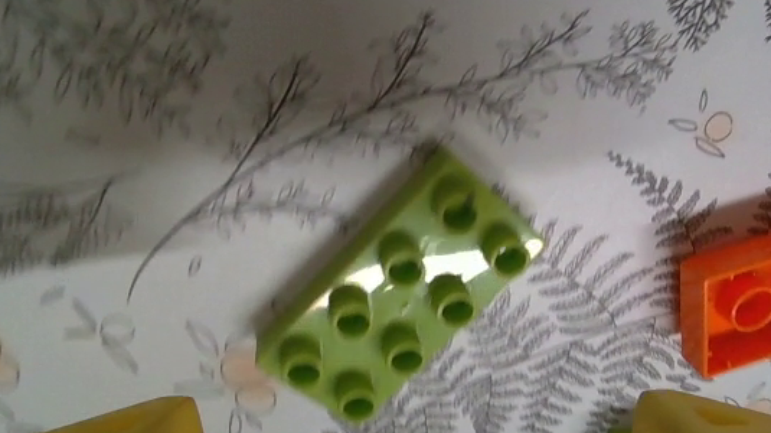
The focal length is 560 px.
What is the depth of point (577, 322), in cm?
14.8
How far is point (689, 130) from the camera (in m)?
0.13
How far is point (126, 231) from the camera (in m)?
0.12
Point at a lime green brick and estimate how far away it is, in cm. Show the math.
Location: (433, 259)
Edges: (303, 392), (496, 194)
Span in the image = sqrt((496 - 303)^2 + (392 - 194)^2) = 277 px
Physical span: about 6.0 cm
Depth = focal length * physical span / span in the image = 560 * 6.0 / 277 = 12.1 cm
